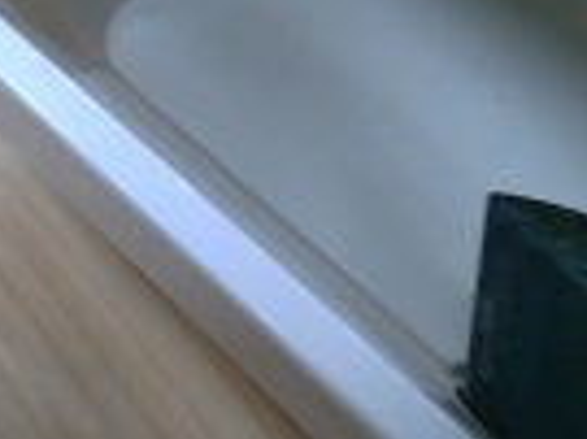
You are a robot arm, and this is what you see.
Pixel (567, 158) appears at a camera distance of 19.0 cm.
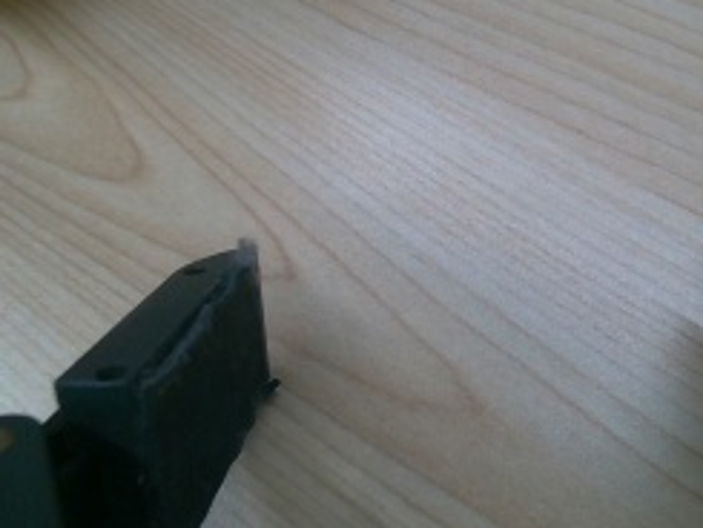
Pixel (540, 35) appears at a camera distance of 13.6 cm.
